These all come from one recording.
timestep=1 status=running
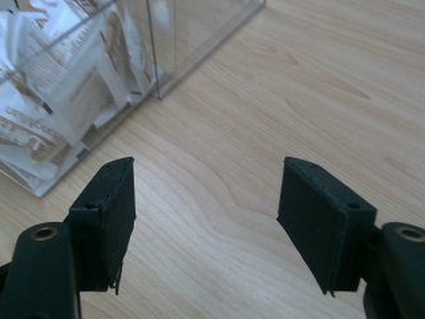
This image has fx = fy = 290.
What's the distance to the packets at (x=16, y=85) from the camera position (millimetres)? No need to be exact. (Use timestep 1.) Approximately 170 mm.
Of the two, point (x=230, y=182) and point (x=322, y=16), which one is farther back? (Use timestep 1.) My answer is point (x=322, y=16).
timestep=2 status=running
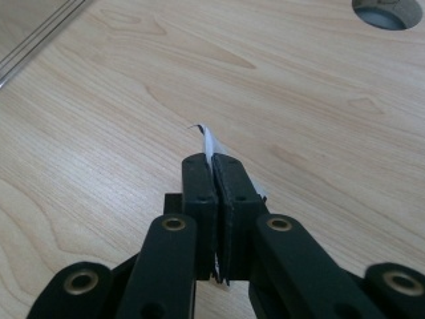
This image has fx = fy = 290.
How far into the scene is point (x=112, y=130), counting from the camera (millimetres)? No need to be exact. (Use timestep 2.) Approximately 174 mm.
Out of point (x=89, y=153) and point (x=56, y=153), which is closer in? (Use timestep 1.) The closer one is point (x=56, y=153).
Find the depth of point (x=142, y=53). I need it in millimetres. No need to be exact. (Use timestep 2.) Point (x=142, y=53) sits about 203 mm away.
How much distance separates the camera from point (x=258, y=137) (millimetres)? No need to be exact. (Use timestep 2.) Around 176 mm.
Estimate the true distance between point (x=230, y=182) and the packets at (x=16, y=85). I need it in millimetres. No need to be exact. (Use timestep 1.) Around 160 mm.
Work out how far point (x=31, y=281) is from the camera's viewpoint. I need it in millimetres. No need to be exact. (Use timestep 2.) 134 mm or so.
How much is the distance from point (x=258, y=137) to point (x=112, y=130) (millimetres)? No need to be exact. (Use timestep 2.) They're about 89 mm apart.
